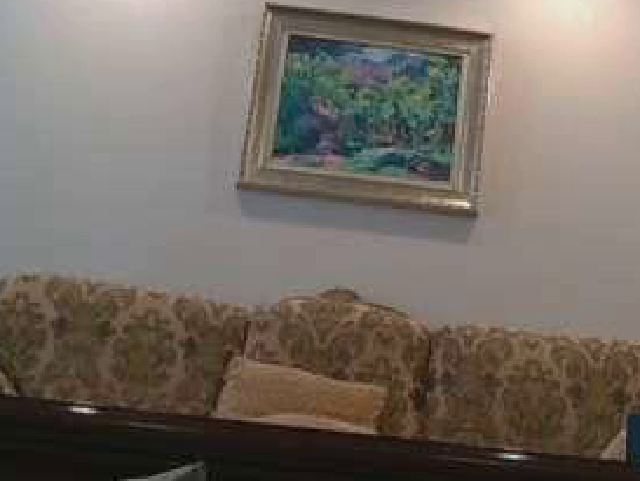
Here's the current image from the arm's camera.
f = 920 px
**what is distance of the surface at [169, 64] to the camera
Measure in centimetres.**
Looks like 315 centimetres.

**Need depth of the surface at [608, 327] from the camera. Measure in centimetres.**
Looks like 292 centimetres.

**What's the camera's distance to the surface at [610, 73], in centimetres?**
315 centimetres.

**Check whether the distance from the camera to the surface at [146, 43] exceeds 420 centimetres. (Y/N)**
N

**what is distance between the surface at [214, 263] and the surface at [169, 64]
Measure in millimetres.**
Just about 710 millimetres.

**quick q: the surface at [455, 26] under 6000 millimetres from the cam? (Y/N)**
Y

